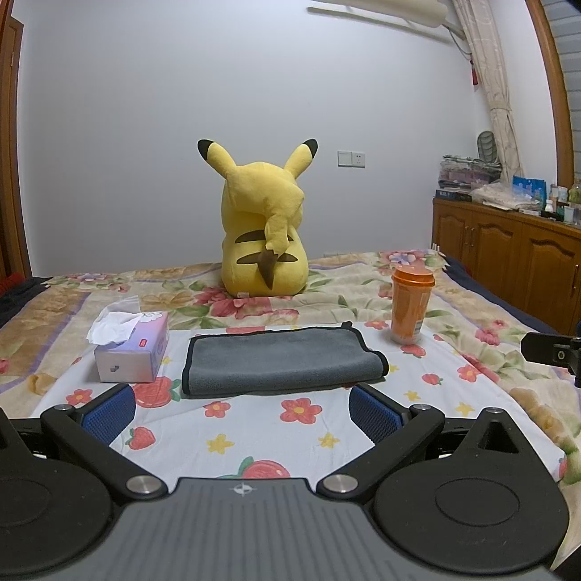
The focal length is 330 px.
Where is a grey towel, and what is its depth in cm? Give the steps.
Location: (282, 360)
Edge pixels: (183, 369), (381, 352)
Apparent size = sqrt((381 - 183)**2 + (369 - 352)**2) = 199 px
Real size ~ 30.5 cm
Depth = focal length * real size / apparent size = 330 * 30.5 / 199 = 50.6 cm
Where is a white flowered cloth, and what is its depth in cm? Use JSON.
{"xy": [264, 429], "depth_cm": 38.6}
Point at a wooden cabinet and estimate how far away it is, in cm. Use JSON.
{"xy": [519, 268], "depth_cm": 117.4}
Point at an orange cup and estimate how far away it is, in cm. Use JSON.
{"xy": [411, 306], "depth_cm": 54.4}
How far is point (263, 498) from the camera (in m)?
0.06
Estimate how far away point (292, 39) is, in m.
1.44
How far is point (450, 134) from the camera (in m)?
1.67
